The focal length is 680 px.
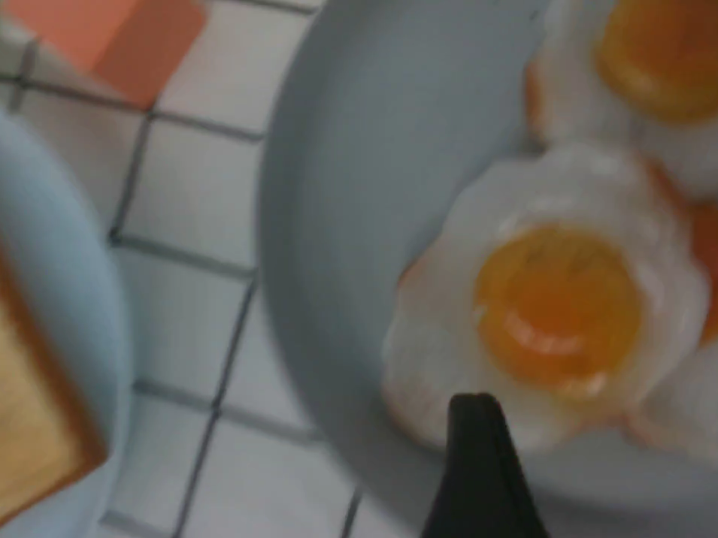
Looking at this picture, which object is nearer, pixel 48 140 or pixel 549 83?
pixel 549 83

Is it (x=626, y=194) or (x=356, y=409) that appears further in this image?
(x=356, y=409)

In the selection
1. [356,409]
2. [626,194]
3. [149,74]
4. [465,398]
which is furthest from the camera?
[149,74]

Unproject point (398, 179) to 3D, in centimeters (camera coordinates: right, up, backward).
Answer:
(1.2, 2.7, -21.0)

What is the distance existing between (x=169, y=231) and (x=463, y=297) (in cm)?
9.9

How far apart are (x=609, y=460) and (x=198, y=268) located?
0.445 ft

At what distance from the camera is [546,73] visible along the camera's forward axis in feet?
0.640

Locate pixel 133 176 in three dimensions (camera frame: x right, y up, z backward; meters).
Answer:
(-0.075, 0.031, -0.227)

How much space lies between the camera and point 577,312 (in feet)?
0.549

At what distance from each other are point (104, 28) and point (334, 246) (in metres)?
0.091

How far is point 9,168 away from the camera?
22.4 centimetres

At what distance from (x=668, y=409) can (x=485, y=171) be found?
83mm

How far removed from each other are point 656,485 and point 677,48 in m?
0.115

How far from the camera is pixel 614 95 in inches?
7.52

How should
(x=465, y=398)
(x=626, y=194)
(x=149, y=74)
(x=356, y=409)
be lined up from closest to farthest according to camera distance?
(x=465, y=398), (x=626, y=194), (x=356, y=409), (x=149, y=74)

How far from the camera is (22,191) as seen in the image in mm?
224

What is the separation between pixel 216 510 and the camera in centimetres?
21.1

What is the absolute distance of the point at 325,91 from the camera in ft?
0.690

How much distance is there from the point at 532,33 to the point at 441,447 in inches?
4.84

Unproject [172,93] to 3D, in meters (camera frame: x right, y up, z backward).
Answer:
(-0.062, 0.059, -0.228)

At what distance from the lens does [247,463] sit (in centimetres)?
21.1

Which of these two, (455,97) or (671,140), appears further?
(455,97)

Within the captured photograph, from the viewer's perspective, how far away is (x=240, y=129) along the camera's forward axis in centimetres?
22.3
